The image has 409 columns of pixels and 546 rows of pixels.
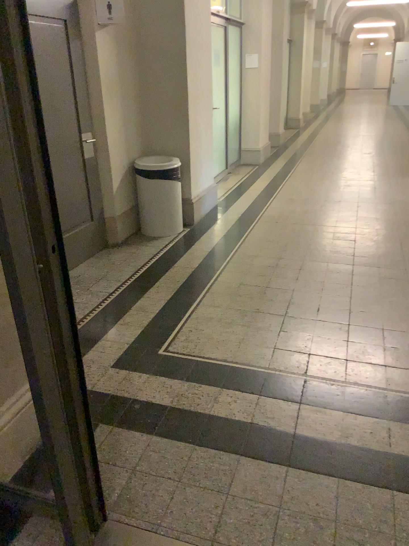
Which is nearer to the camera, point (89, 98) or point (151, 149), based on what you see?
point (89, 98)

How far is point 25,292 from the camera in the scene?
3.55ft

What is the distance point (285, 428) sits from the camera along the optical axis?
204 centimetres

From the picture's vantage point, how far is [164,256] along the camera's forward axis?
405 cm

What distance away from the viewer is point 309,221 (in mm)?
4809

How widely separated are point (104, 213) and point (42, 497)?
9.14 feet

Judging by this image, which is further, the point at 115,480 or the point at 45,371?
the point at 115,480

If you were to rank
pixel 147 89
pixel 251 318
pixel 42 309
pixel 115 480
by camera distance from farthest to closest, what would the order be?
pixel 147 89, pixel 251 318, pixel 115 480, pixel 42 309

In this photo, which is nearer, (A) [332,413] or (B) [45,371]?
(B) [45,371]

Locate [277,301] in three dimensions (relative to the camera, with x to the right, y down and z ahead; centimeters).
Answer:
(52, 24, 319)

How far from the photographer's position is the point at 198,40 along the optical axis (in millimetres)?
4340

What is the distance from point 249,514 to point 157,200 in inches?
126

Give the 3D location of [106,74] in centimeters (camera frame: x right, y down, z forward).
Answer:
(-83, -164, 386)

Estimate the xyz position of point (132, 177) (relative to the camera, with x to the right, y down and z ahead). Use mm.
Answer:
(-703, -883, 4434)

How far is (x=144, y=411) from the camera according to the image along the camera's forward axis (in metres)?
2.17

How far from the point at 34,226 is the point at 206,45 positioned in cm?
400

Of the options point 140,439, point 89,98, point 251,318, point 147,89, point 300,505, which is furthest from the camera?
point 147,89

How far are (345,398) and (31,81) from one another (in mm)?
1928

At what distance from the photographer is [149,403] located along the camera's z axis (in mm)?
2230

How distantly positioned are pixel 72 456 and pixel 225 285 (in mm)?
2209

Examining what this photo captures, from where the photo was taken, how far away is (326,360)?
2521 mm

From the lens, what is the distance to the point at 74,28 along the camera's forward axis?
11.4 ft

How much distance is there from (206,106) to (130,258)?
197 centimetres
